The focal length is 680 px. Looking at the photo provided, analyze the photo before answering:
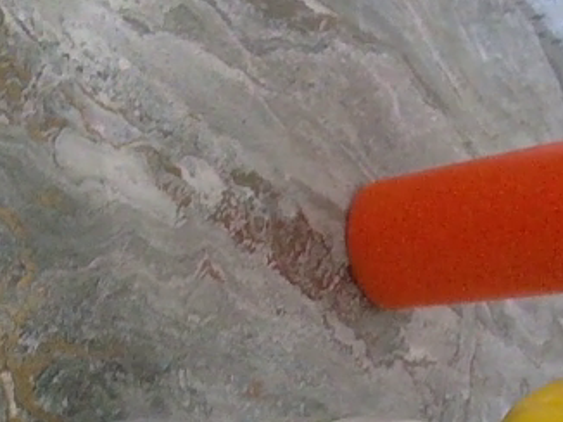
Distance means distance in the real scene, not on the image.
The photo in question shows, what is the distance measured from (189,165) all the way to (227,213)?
1.9cm

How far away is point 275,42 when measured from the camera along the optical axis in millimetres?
248

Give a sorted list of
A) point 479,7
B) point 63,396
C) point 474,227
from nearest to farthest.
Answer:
1. point 63,396
2. point 474,227
3. point 479,7

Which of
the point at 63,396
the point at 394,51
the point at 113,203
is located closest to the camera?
the point at 63,396

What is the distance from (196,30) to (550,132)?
367 millimetres

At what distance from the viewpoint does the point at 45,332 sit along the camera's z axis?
157mm

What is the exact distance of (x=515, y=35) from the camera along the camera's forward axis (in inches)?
18.58

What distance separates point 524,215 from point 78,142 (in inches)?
5.37

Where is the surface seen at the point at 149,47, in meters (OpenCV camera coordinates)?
(-0.036, -0.045, 0.200)

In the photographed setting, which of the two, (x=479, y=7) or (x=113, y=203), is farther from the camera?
(x=479, y=7)

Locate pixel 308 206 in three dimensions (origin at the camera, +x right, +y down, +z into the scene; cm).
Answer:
(1.0, -0.1, 24.5)

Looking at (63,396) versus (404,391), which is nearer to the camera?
(63,396)

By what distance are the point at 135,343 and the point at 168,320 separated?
13 mm

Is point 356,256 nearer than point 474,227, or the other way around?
point 474,227

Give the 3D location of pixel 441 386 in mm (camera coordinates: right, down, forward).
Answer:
(74, 81, 301)

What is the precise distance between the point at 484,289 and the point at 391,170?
0.263 feet

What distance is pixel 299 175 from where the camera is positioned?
0.24 metres

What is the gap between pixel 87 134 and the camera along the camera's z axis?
17.8cm

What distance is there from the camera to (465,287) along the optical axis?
0.785 feet

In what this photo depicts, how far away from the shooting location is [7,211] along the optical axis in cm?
15.7

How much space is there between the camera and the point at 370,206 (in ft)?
0.85

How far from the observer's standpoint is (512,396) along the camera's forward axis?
36.6 cm
